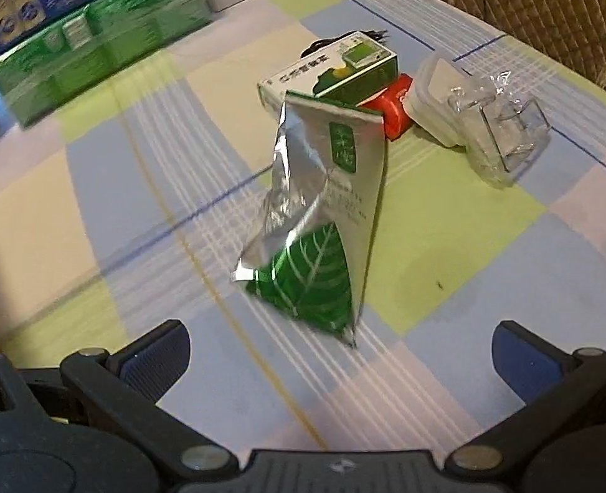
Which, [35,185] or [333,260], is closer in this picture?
[333,260]

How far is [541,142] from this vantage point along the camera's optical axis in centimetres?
33.8

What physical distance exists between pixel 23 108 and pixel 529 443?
21.31 inches

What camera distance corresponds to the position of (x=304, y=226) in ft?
0.908

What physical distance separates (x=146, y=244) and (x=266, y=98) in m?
0.158

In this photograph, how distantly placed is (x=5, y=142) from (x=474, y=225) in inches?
19.79

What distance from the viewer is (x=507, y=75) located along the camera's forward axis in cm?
38.8

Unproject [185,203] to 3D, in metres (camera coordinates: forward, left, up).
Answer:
(0.361, 0.094, 0.033)

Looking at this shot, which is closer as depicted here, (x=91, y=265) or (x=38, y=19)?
(x=91, y=265)

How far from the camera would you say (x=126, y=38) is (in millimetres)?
456

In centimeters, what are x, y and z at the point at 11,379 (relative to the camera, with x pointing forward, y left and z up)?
(7.8, 5.9, -2.7)

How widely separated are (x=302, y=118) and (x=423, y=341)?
7.09 inches

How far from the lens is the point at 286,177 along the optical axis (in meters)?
0.316

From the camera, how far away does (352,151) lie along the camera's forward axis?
0.316 metres

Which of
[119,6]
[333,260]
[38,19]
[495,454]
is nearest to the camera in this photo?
[495,454]

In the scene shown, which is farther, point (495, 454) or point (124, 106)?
point (124, 106)

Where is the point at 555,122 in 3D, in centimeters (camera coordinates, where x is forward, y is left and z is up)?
(34.8, -21.6, 10.5)

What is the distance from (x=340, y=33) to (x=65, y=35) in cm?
29.9

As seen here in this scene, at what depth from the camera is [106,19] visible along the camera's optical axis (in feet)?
1.392

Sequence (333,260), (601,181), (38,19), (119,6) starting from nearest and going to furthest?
(333,260) < (601,181) < (38,19) < (119,6)

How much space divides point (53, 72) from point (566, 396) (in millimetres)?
526

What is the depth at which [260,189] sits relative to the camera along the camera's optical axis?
357mm

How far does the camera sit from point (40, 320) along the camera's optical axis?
0.321 metres
